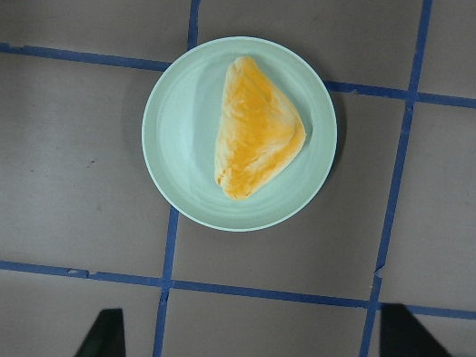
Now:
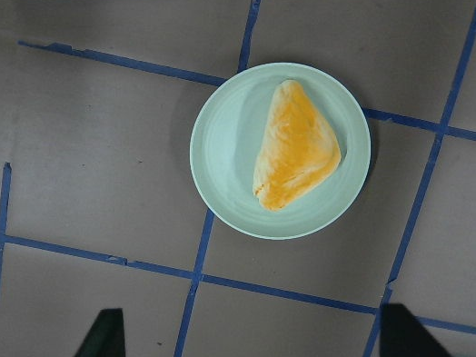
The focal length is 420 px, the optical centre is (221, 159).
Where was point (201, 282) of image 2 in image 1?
[171, 290]
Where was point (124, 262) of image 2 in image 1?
[86, 275]
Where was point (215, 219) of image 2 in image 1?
[180, 217]
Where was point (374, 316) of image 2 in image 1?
[366, 310]
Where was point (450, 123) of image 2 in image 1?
[419, 89]
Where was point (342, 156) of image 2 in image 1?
[308, 134]
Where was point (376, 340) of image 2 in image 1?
[372, 339]
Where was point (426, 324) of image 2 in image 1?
[424, 318]
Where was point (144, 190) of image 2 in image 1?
[100, 192]
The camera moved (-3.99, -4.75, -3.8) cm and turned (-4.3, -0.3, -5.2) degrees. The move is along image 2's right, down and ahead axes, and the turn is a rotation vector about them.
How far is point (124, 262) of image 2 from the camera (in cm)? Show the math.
In image 1: (86, 275)
Lens distortion: small
Without the rotation = (86, 275) rotated by (4.3, 0.3, 5.2) degrees = (82, 229)
Shift in x = 82 - 124 = -42 px
Pixels from centre = 82 - 221 = -139 px
Depth = (focal length · move right - pixels from centre · move ahead) / shift = (420 · (-3.99) - (-139) · (-3.8)) / (-42) = (-1675.8 - 528.2) / (-42) = -2204 / (-42) = 52.5 cm
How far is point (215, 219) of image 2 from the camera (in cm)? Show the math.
In image 1: (180, 217)
Lens distortion: small
Without the rotation = (180, 217) rotated by (4.3, 0.3, 5.2) degrees = (179, 181)
Shift in y = 181 - 219 = -38 px
Pixels from centre = 181 - 159 = 22 px
Depth = (focal length · move down - pixels from centre · move ahead) / shift = (420 · (-4.75) - 22 · (-3.8)) / (-38) = (-1995 - (-83.6)) / (-38) = -1911.4 / (-38) = 50.3 cm
